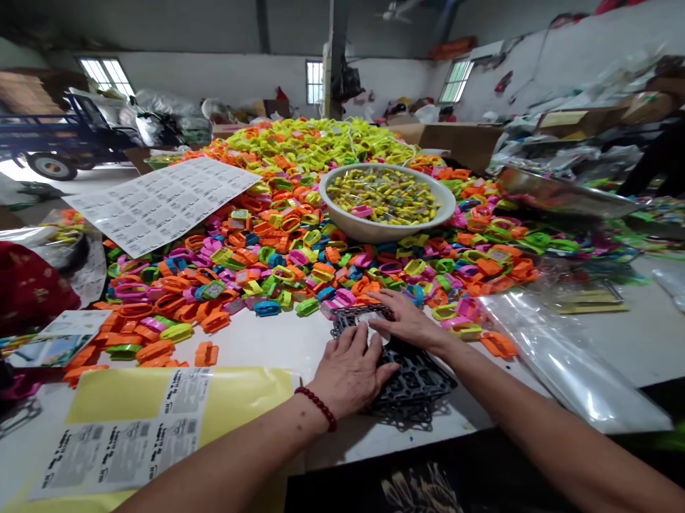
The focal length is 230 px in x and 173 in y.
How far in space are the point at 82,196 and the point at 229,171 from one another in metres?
0.40

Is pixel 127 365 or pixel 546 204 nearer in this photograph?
pixel 127 365

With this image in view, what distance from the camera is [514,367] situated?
17.44 inches

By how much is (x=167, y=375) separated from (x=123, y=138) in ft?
18.41

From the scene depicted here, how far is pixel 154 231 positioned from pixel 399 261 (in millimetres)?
639

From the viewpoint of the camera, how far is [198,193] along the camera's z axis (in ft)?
1.84

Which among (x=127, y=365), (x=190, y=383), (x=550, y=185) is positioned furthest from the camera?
(x=550, y=185)

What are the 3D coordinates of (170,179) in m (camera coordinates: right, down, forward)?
(-0.497, -0.296, 0.593)

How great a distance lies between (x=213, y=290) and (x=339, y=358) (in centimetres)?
32.3

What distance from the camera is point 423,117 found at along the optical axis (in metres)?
2.68

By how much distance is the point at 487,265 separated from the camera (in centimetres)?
58.5

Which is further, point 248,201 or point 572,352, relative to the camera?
point 248,201

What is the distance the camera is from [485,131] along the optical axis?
4.433 ft

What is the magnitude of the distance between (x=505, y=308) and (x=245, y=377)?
1.732 ft

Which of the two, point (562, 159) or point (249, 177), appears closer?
point (249, 177)

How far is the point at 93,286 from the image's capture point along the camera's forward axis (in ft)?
1.55

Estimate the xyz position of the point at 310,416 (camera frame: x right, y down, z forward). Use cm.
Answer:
(-3.8, 24.4, 25.4)

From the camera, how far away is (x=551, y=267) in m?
0.56

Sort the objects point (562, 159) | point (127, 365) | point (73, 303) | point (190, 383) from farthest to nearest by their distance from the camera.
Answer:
point (562, 159) → point (73, 303) → point (127, 365) → point (190, 383)

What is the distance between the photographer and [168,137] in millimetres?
3682

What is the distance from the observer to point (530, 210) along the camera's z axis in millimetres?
718

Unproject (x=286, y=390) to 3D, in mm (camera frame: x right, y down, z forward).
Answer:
(-87, 270, 330)

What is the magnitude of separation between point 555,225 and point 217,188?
3.067 ft
